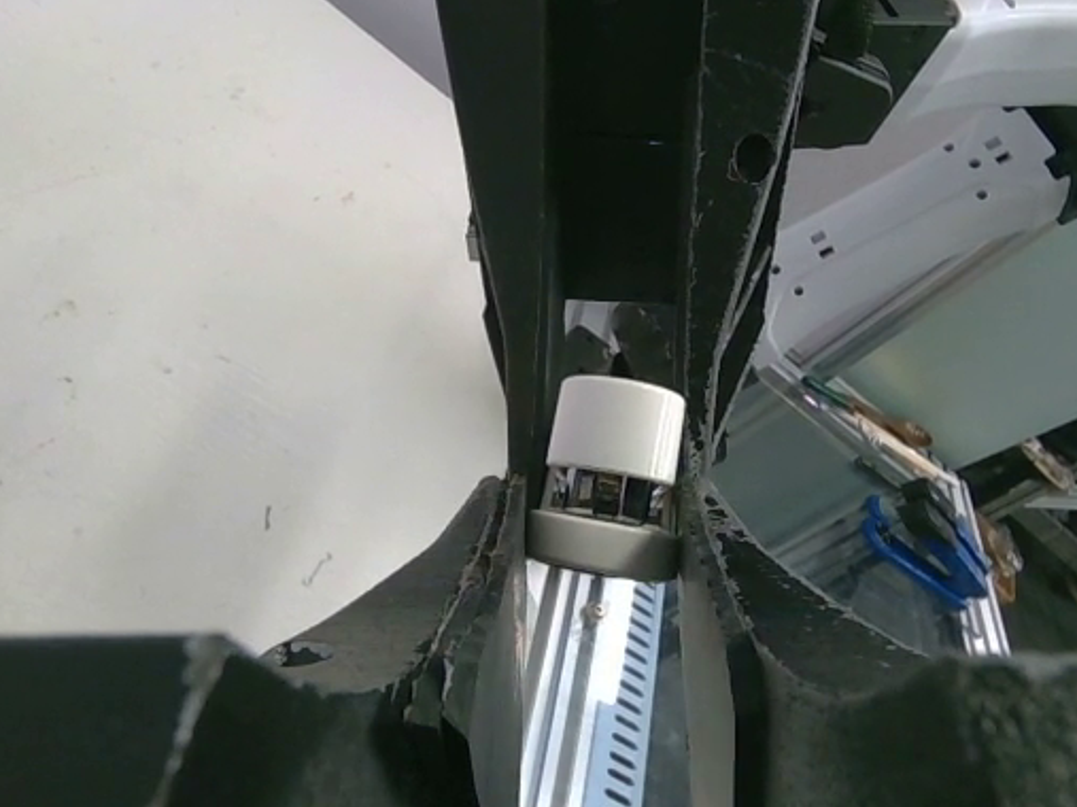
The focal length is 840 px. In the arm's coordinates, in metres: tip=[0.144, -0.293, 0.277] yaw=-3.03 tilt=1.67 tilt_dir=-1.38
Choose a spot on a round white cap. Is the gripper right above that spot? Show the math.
Round white cap: at (619, 427)
Where the gripper would land: (609, 495)
Offset right in the image ~ -0.011 m
Offset up in the image ~ -0.003 m
Image right, in the arm's axes = (cos(yaw), sin(yaw)) = (cos(-3.03), sin(-3.03)) = (-0.994, -0.111)
Image up, in the arm's axes = (-sin(yaw), cos(yaw)) = (0.111, -0.994)
Move = offset right * image right + offset up * image up = -0.011 * (-0.994, -0.111) + (-0.003) * (0.111, -0.994) = (0.011, 0.004) m
Goal = tip + move = (0.144, -0.293) + (0.011, 0.004) = (0.155, -0.289) m
Distance to move = sqrt(0.011**2 + 0.004**2) = 0.012 m
Lined up (within 0.02 m)? 0.012 < 0.02, so yes
